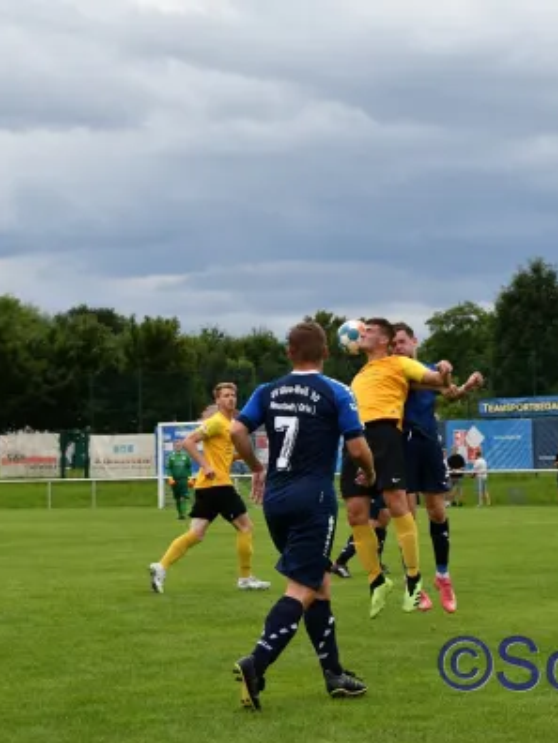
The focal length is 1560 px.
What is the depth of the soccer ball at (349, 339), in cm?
1196.9
